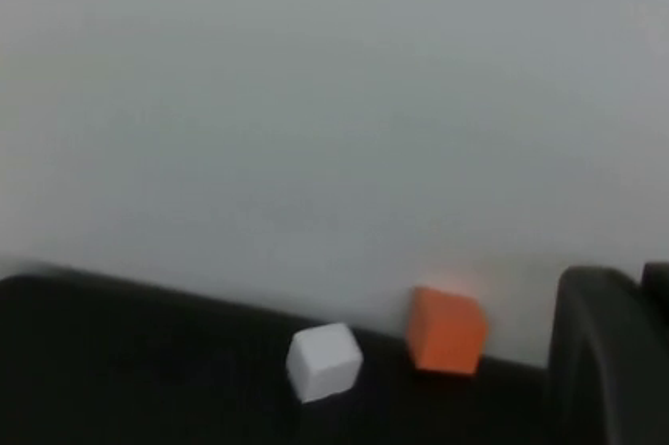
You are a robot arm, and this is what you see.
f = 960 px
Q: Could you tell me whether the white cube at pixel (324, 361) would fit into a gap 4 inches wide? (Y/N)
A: Y
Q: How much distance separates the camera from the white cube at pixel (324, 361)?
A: 22.5 inches
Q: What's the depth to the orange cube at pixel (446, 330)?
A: 23.6 inches
